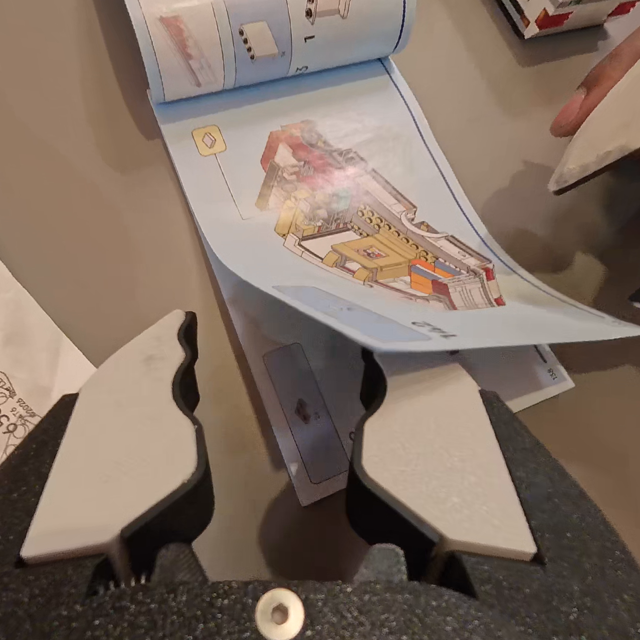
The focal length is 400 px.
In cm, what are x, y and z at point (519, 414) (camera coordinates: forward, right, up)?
(18.2, 8.5, -4.2)

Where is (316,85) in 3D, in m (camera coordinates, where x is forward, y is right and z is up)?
(0.208, -0.004, 0.115)

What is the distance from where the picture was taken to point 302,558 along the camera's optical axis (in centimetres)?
14.3

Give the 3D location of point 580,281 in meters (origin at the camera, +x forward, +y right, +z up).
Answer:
(0.211, 0.124, 0.017)

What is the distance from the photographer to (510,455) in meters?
0.078

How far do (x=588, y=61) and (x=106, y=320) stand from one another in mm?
305

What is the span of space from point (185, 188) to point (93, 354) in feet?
0.270

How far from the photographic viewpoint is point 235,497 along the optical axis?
0.145 metres

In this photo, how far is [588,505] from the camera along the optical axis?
2.75 inches

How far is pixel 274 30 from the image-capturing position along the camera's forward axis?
17.6 cm

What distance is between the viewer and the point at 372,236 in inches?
7.46

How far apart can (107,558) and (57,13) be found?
0.835 ft

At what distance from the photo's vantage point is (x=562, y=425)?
184 millimetres

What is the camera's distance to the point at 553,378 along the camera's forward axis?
188 millimetres

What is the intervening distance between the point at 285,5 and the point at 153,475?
0.629 feet

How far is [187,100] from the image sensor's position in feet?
0.626
